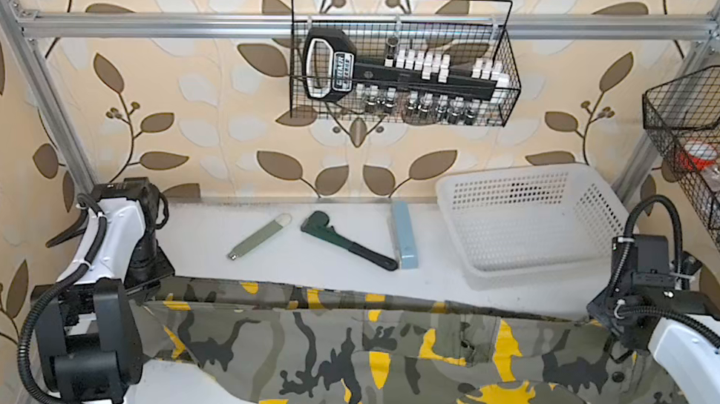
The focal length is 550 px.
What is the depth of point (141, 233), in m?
0.747
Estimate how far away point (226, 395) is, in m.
0.939
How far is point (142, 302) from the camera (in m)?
0.922
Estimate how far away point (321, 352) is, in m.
0.954
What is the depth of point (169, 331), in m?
0.958
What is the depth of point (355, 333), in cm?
93.1
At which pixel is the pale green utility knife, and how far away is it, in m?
(257, 237), 1.164 m
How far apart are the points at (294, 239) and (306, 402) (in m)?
0.375
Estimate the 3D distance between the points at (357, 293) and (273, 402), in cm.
27.4
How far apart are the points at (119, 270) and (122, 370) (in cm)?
12.8
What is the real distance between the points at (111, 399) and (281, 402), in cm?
37.2
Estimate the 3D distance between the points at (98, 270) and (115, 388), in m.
0.132
